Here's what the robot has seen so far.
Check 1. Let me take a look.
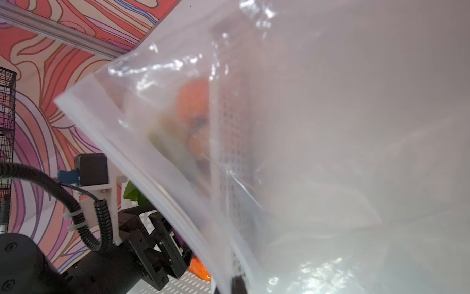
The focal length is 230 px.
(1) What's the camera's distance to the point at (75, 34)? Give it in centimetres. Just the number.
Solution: 70.3
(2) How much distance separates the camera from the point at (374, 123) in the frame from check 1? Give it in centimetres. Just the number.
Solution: 23.4
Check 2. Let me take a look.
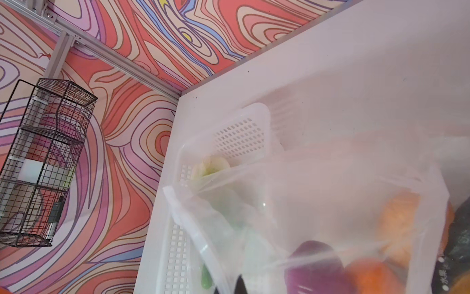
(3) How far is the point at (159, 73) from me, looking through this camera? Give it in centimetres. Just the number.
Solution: 84.3
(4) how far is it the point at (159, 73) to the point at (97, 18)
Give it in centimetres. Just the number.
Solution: 23.4
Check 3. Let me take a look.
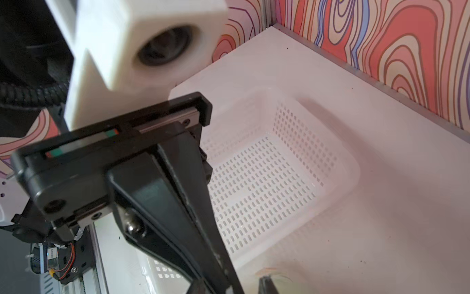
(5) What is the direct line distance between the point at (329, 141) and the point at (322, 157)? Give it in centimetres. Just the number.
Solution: 3.3
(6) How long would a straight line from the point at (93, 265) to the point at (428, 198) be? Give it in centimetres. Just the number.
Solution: 64.1
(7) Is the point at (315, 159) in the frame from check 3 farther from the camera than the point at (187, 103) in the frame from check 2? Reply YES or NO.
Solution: NO
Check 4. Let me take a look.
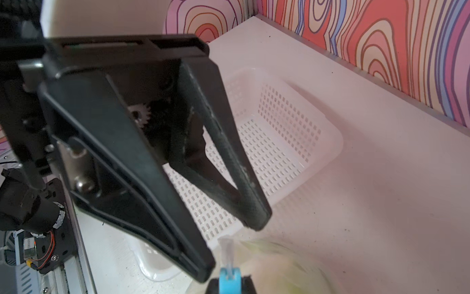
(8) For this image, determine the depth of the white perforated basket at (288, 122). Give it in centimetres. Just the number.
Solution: 45.4
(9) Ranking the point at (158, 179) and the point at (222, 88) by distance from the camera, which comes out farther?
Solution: point at (222, 88)
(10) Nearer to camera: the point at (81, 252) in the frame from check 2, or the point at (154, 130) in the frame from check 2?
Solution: point at (81, 252) in the frame from check 2
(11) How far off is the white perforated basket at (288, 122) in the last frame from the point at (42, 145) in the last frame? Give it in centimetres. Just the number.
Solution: 40.2
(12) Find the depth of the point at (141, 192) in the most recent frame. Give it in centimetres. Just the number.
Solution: 8.1
